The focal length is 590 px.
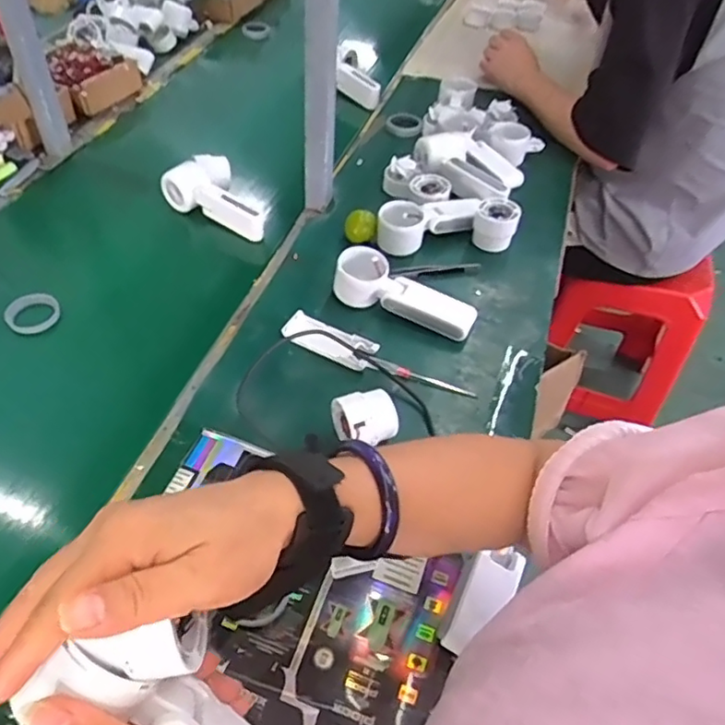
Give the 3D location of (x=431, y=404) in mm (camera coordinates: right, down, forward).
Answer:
(70, 45, 622)

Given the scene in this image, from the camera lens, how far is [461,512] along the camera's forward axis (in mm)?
347

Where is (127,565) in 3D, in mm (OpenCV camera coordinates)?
(-98, 85, 235)

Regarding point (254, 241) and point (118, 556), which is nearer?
point (118, 556)

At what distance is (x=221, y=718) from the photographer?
0.286 metres

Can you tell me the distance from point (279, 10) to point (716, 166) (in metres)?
1.068

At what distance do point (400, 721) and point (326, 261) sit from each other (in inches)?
21.63

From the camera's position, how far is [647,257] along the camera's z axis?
1101 millimetres

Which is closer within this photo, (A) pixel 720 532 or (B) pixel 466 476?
(A) pixel 720 532

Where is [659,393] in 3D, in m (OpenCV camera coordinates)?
(0.667, 0.074, 1.391)

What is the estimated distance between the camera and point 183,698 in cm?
27.6

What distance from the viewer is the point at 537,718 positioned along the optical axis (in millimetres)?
268

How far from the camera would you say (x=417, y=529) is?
0.341m

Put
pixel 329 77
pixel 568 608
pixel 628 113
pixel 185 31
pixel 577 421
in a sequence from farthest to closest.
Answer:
pixel 577 421, pixel 185 31, pixel 628 113, pixel 329 77, pixel 568 608

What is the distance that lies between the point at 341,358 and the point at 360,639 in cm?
29.4

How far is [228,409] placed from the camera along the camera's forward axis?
23.30 inches

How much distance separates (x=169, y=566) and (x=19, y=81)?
34.66 inches

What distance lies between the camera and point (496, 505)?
1.180 feet

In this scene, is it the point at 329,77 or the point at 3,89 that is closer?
the point at 329,77

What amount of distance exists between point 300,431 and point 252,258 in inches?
14.59

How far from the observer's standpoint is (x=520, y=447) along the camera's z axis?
0.401m

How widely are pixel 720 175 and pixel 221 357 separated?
2.806 ft

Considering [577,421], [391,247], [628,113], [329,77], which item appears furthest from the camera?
[577,421]
